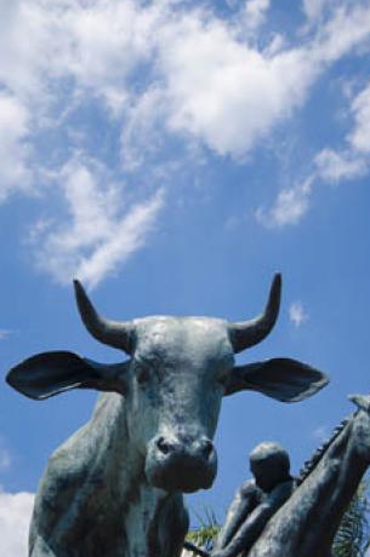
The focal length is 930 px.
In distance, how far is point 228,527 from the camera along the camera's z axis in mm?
6308

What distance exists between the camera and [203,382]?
11.5ft

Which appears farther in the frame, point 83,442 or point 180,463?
point 83,442

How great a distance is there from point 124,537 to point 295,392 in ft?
3.53

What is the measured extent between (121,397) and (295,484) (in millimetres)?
2842

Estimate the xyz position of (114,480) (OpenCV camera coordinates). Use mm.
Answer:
(-298, 852, 3889)

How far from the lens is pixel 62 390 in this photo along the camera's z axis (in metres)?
4.03

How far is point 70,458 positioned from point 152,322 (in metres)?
0.75

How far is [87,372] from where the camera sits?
402 cm

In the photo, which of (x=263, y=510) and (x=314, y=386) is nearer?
(x=314, y=386)

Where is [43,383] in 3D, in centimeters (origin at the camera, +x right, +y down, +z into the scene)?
(-62, 46, 406)

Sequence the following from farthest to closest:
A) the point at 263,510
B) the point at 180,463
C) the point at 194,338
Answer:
the point at 263,510
the point at 194,338
the point at 180,463

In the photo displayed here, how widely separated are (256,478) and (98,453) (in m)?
2.84

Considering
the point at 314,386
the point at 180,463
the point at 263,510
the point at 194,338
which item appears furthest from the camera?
the point at 263,510

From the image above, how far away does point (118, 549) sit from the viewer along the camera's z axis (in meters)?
3.92

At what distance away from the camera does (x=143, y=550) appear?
3.79 metres

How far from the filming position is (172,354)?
11.7 ft

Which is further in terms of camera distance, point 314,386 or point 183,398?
point 314,386

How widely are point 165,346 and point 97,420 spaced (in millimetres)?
740

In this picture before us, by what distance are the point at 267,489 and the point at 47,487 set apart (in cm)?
281

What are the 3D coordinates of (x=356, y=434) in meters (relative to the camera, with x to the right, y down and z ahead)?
(1.11, 1.01, 5.97)

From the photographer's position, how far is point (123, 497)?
12.7 feet

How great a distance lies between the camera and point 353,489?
5.92 m
